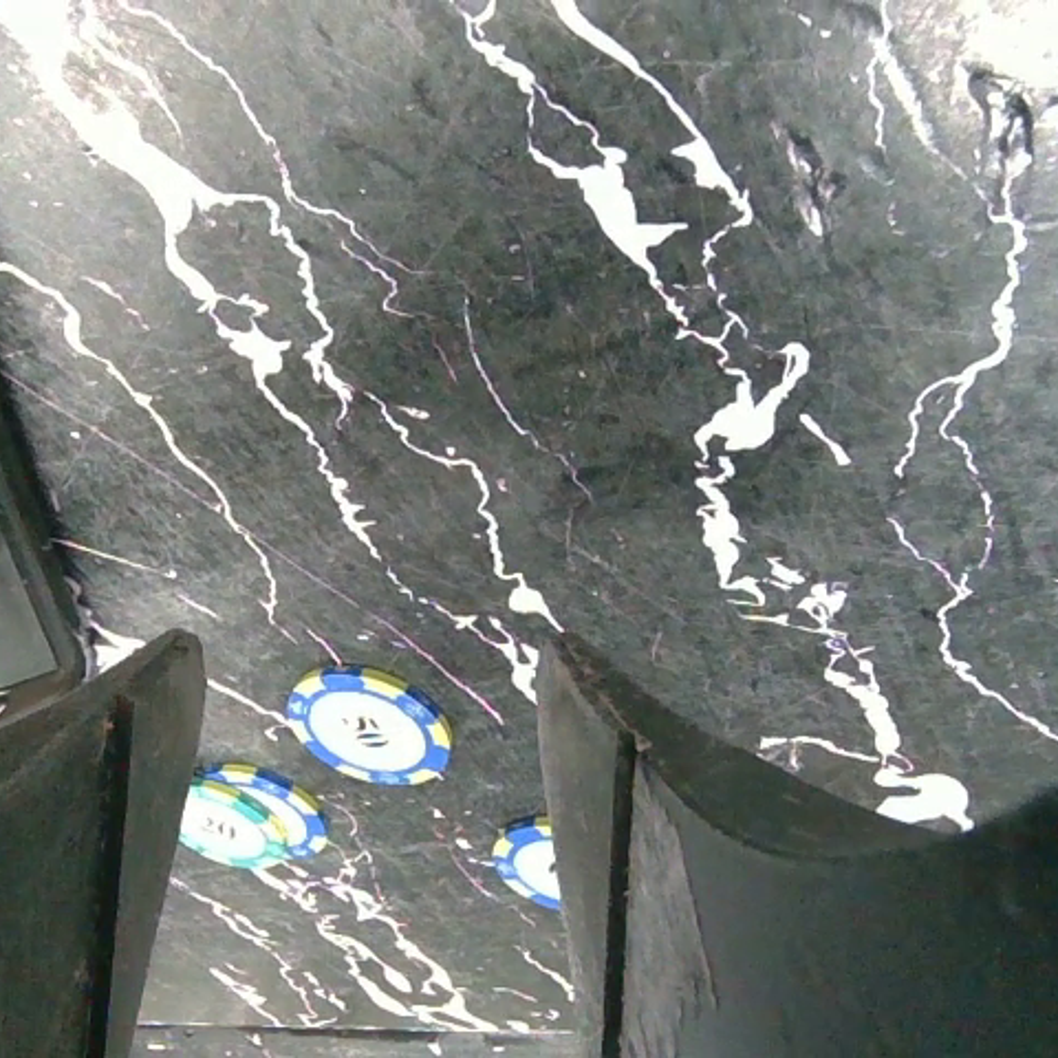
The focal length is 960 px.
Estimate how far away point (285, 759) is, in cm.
24.7
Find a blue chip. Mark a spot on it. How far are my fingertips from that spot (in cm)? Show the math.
Where the fingertips would meet: at (363, 652), depth ≈ 14.9 cm
Blue chip: at (369, 726), depth ≈ 22.2 cm
Ahead = object depth - fingertip depth = 22.2 - 14.9 = 7.3 cm
Right of the fingertips ≈ -0.3 cm
Down from the fingertips ≈ 2.6 cm
Total distance = √(ahead² + right² + down²) = √(7.3² + (-0.3)² + 2.6²) = 7.8 cm
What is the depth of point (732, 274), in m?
0.13
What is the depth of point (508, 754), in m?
0.22
